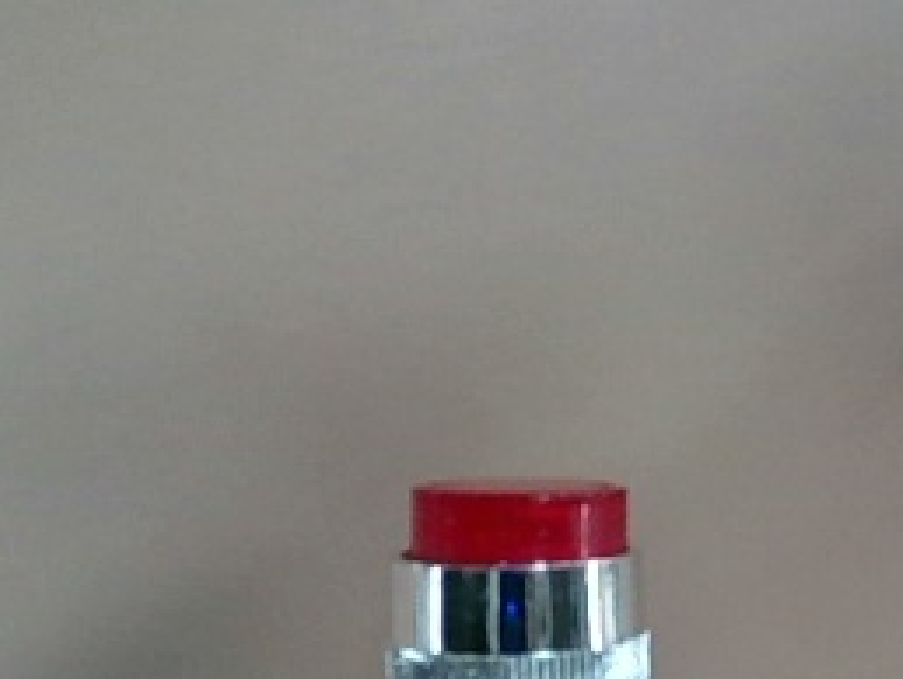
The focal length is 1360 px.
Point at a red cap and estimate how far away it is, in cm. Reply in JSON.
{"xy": [467, 523], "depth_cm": 14.0}
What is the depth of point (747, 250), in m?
0.335
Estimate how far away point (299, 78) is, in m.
0.312
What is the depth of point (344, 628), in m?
0.337
